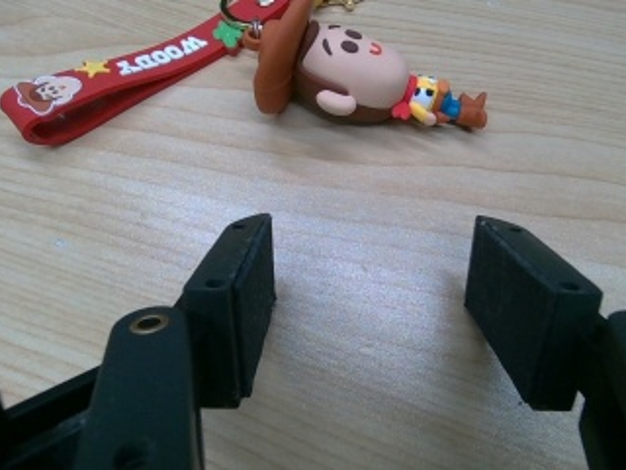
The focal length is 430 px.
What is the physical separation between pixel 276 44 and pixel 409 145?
5.0cm

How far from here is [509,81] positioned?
5.76 inches

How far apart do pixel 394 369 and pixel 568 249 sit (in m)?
0.060

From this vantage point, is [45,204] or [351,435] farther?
[45,204]

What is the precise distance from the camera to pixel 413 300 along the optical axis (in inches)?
4.32

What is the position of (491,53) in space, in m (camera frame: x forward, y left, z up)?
(0.153, -0.067, 0.067)

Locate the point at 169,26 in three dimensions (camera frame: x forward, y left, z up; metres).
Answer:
(0.167, 0.055, 0.080)

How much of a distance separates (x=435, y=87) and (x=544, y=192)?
4.6 cm

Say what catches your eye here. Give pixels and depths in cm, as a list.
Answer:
- red strap (104, 79): 13.8 cm

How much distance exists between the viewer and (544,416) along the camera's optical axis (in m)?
0.095

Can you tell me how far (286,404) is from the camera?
0.326ft

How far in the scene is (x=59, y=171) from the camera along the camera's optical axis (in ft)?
0.440

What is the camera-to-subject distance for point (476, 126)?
0.132m

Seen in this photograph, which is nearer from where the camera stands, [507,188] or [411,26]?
[507,188]

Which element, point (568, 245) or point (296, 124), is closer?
point (568, 245)

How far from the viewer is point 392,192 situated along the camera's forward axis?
125mm

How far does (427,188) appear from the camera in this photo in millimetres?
126

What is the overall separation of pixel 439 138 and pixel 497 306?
0.229 feet
